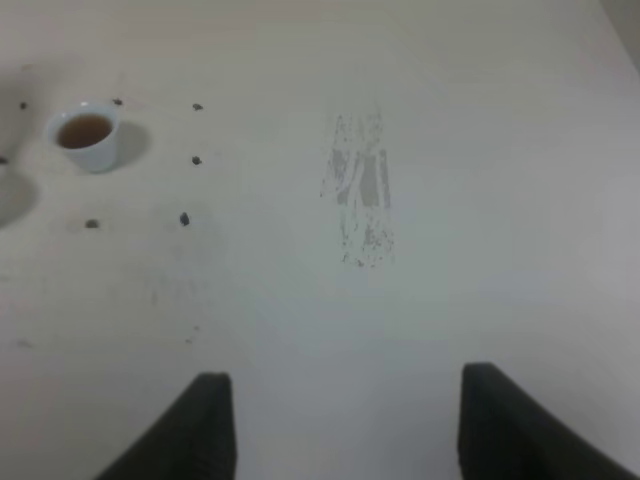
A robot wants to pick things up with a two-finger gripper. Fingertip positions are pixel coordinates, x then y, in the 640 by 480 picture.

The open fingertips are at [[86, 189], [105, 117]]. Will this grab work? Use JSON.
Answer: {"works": true}

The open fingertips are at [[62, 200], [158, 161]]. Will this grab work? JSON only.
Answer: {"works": false, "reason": "slips"}

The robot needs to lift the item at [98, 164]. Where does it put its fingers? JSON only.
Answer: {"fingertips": [[44, 168], [140, 136]]}

